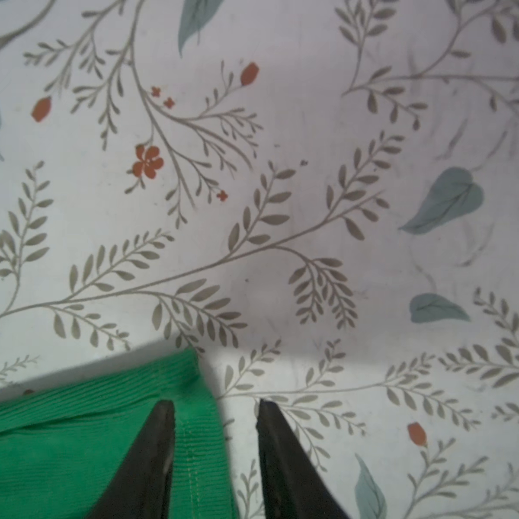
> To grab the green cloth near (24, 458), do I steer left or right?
left
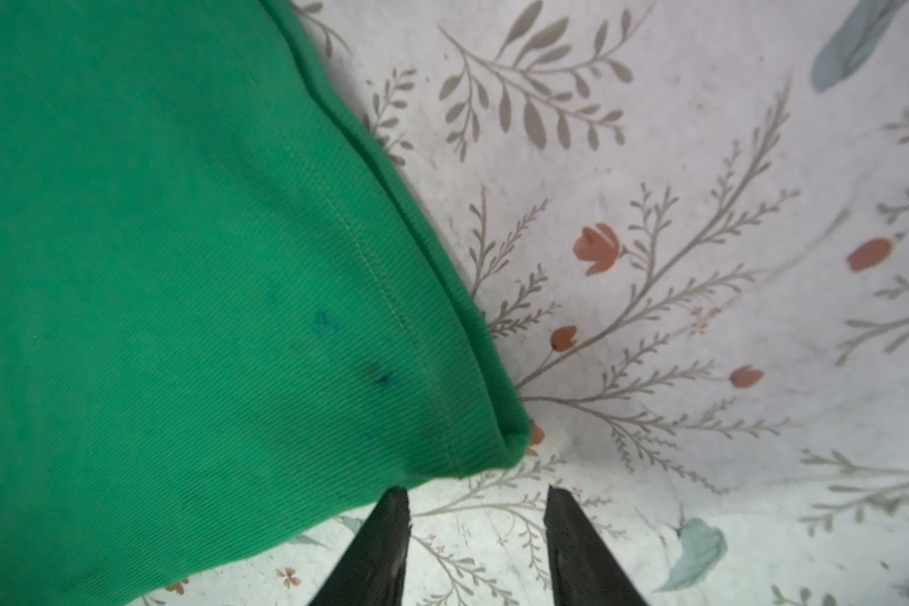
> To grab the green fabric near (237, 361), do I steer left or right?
left
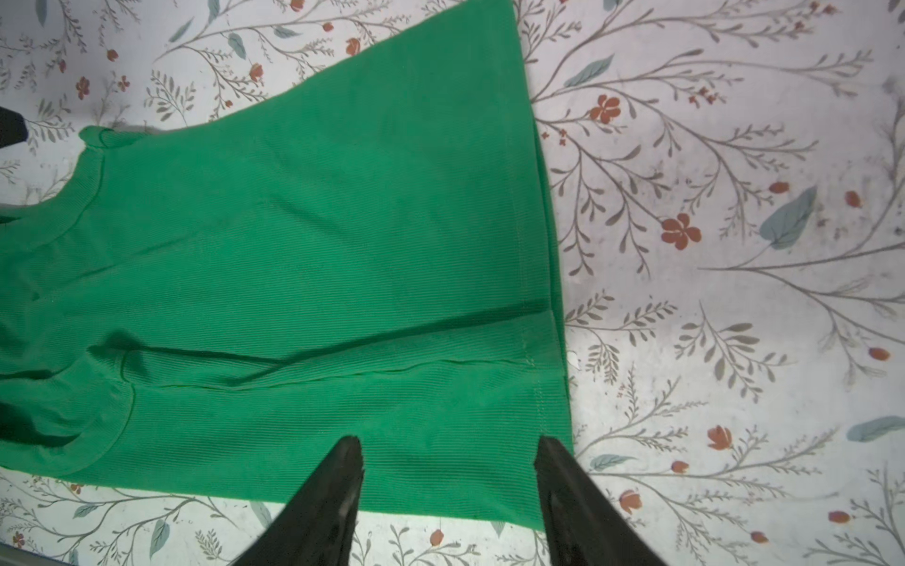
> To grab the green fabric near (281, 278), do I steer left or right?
left
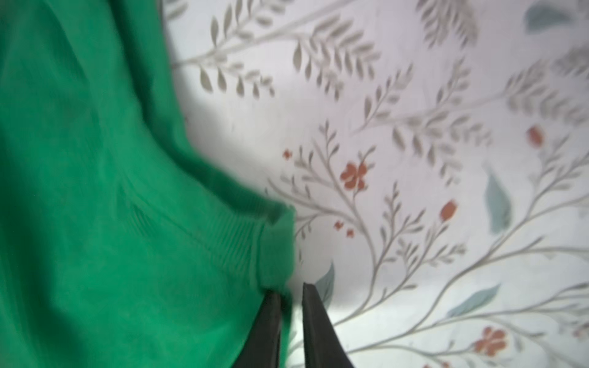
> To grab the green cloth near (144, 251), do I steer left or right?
left
